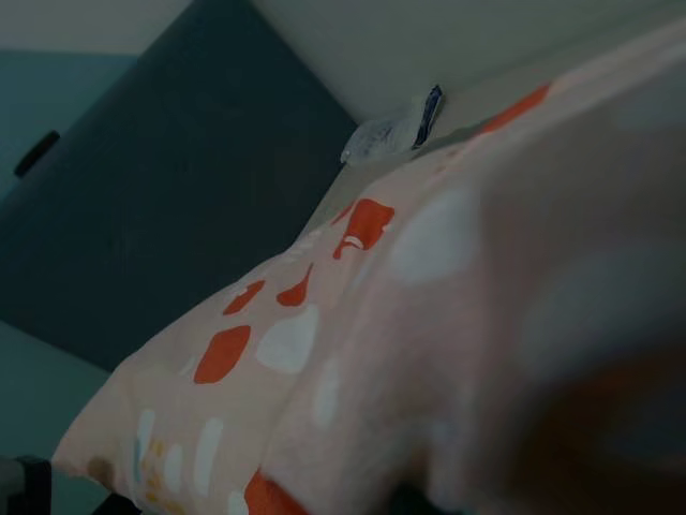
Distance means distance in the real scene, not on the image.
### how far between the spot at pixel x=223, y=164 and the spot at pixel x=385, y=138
About 38.0 centimeters

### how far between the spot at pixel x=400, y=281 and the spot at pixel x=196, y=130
About 97.7 centimeters

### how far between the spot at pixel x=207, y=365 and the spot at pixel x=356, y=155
About 101.1 centimeters

